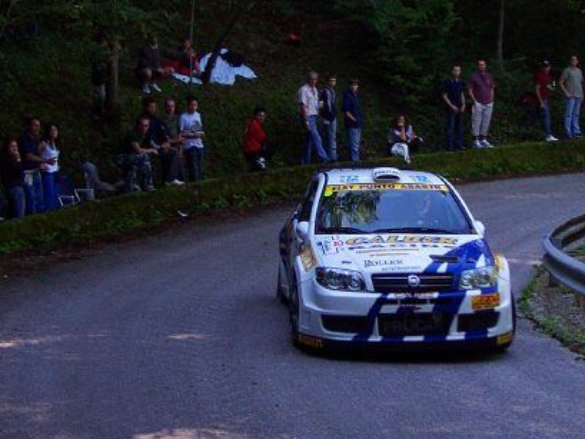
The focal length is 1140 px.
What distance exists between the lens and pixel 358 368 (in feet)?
32.2

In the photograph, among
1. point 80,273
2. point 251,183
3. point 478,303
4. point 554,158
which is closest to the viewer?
point 478,303

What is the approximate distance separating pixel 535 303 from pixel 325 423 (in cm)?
566

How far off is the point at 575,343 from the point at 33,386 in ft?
16.1

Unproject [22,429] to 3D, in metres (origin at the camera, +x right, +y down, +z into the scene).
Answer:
(-1.81, 1.41, 7.87)

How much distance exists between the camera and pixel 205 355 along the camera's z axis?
1025 cm

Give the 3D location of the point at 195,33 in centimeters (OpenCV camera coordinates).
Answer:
(-258, -495, 3072)

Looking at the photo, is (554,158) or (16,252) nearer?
(16,252)

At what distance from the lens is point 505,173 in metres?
26.4

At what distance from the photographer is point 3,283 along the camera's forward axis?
1469cm

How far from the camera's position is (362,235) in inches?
434

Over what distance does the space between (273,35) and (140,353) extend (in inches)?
892

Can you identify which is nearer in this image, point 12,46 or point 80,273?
point 80,273

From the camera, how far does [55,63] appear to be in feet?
70.6

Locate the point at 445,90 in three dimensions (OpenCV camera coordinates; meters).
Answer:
(3.57, -3.00, 26.48)

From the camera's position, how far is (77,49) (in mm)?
20101

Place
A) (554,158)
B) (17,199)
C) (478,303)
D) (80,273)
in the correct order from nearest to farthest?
1. (478,303)
2. (80,273)
3. (17,199)
4. (554,158)

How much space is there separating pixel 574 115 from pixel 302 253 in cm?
1920

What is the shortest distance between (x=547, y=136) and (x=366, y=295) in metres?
19.4

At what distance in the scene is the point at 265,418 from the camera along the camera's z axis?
7.94 meters

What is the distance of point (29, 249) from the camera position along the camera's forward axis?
1742cm

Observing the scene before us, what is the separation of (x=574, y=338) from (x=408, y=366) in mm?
1941

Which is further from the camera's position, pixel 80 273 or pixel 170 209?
pixel 170 209
